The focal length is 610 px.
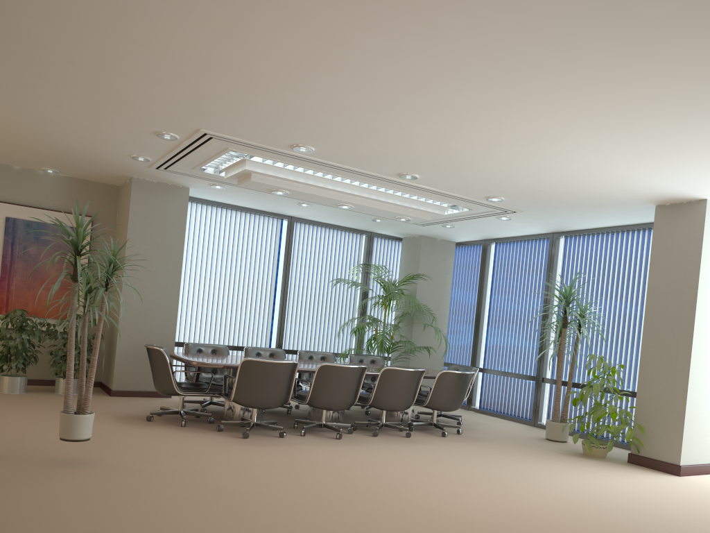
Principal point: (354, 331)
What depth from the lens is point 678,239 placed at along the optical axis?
22.7 ft

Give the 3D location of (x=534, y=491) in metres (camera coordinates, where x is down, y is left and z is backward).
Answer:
(1.40, -1.58, -5.37)

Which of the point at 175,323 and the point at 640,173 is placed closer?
the point at 640,173

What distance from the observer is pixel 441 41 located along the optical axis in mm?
3679

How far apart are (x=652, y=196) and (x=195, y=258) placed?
652cm

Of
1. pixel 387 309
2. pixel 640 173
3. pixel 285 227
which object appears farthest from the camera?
pixel 387 309

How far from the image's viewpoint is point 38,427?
6003 millimetres

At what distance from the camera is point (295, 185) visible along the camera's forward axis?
741 cm

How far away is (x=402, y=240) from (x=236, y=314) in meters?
3.50

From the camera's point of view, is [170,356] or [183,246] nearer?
[170,356]

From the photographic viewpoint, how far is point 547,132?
16.7 ft

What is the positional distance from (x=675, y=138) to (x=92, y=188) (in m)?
7.65

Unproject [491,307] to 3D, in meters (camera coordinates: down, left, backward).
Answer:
(-0.43, -2.41, -10.74)

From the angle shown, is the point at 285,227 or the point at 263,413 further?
the point at 285,227

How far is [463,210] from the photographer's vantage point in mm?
8548

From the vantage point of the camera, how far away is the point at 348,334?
36.8 ft

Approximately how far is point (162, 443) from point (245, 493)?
175 centimetres

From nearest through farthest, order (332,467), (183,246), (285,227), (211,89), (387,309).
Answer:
(211,89) < (332,467) < (183,246) < (285,227) < (387,309)

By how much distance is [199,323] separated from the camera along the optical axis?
9.78 metres

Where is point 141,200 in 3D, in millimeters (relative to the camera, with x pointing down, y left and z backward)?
(-1811, 2966, -8479)

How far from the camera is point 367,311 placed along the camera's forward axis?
449 inches

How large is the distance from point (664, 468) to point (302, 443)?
404cm

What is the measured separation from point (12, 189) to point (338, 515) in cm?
713
